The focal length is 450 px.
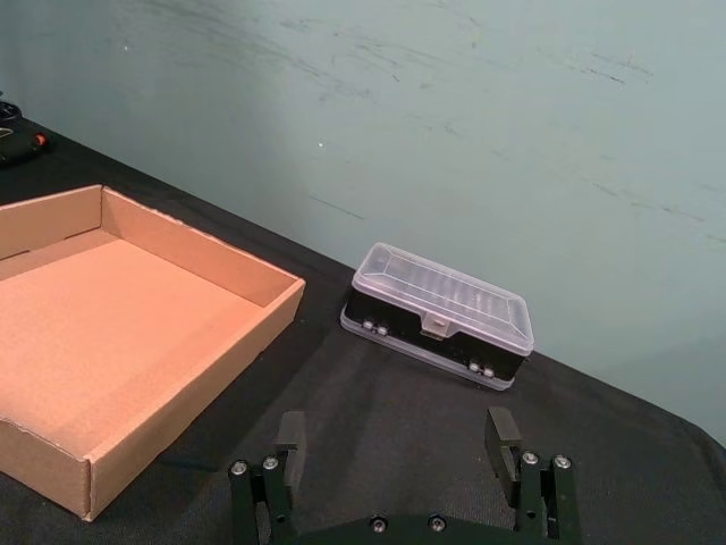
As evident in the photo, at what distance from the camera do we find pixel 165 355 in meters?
0.289

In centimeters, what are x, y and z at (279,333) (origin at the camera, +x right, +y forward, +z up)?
(-6.4, 34.8, -4.6)

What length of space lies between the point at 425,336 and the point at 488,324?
0.171ft

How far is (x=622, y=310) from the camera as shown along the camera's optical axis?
2.156 feet

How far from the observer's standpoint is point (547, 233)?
2.140ft

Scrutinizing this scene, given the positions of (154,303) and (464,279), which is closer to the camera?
(154,303)

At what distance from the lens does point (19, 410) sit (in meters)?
0.226

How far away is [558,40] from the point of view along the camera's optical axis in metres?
0.562

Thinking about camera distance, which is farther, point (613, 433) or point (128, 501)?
point (613, 433)

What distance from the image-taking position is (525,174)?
2.076ft

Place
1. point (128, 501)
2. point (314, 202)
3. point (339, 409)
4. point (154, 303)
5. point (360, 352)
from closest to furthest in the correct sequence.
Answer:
point (128, 501) < point (339, 409) < point (154, 303) < point (360, 352) < point (314, 202)

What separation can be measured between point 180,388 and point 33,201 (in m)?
0.214

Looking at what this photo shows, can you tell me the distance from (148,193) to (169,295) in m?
0.185

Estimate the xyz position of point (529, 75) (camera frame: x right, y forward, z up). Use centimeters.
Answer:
(22.1, 58.7, 26.2)

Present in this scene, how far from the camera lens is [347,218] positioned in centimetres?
75.3

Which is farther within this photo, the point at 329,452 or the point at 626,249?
the point at 626,249

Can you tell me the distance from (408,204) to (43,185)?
0.474 metres

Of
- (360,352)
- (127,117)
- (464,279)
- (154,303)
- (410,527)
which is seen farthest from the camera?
(127,117)

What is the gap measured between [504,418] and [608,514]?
0.218 metres

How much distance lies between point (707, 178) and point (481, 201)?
280 mm

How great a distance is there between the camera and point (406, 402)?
1.072 ft

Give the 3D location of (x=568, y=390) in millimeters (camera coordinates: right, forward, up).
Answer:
(189, 406, -107)

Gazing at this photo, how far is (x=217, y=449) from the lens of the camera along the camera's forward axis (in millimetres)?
246
